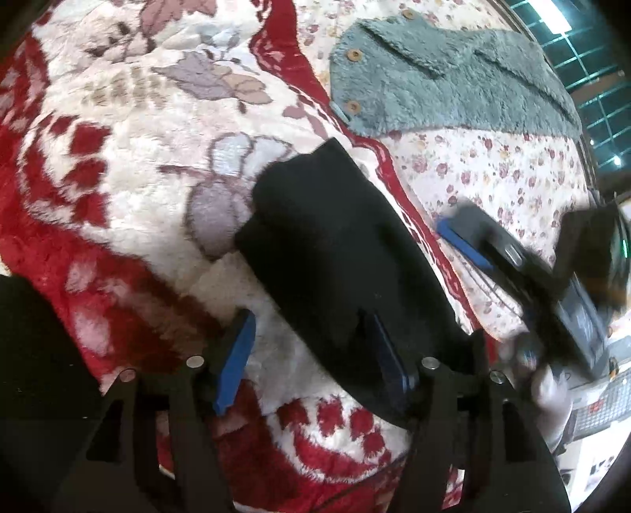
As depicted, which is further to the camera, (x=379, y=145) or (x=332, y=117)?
(x=379, y=145)

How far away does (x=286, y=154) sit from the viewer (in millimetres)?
190

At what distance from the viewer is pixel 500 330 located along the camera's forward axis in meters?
0.54

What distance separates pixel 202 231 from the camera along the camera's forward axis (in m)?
0.12

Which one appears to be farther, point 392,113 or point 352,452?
point 392,113

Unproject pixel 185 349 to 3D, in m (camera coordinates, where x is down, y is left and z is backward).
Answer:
(0.040, 0.056, -0.091)

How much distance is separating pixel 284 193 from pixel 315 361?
0.10 meters

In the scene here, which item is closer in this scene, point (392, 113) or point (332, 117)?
point (332, 117)

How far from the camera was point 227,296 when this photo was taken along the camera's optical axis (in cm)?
11.5

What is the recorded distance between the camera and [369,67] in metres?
0.34

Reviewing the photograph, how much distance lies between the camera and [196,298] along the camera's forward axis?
10.4 centimetres

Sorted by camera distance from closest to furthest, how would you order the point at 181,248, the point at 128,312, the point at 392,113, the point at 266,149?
the point at 128,312 < the point at 181,248 < the point at 266,149 < the point at 392,113

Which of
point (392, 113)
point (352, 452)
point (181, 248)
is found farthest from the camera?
point (392, 113)

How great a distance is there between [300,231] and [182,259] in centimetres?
6.6

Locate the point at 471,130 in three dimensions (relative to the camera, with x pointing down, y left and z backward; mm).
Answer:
(-266, -332, -377)

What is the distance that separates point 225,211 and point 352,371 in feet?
0.41

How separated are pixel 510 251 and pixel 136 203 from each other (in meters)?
0.19

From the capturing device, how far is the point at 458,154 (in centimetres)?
39.5

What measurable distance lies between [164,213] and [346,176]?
120 mm

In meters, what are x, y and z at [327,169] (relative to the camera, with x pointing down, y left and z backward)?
(-0.059, -0.010, -0.156)

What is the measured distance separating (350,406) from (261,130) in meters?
0.23

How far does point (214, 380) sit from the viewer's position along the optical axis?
68 millimetres

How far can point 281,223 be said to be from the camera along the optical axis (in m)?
0.14
